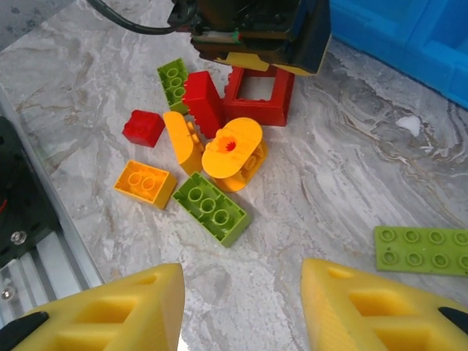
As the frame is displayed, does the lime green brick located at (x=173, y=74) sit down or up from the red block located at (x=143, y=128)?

up

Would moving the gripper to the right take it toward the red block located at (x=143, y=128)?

nope

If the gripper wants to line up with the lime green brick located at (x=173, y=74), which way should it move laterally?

left

